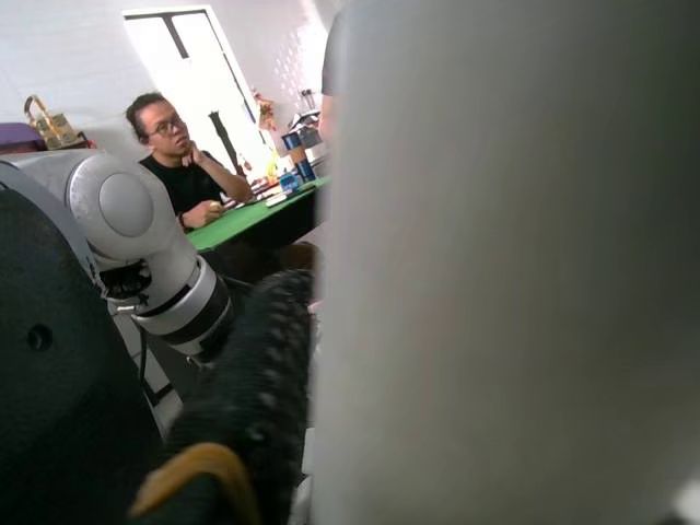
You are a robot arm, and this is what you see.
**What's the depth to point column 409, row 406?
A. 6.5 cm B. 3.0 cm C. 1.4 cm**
A

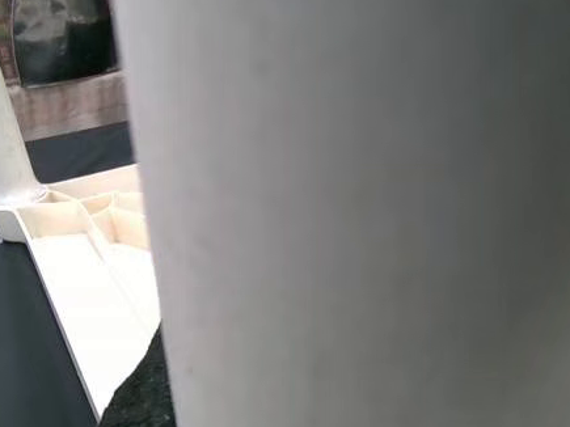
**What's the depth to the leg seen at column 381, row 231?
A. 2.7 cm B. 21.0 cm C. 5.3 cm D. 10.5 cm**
C

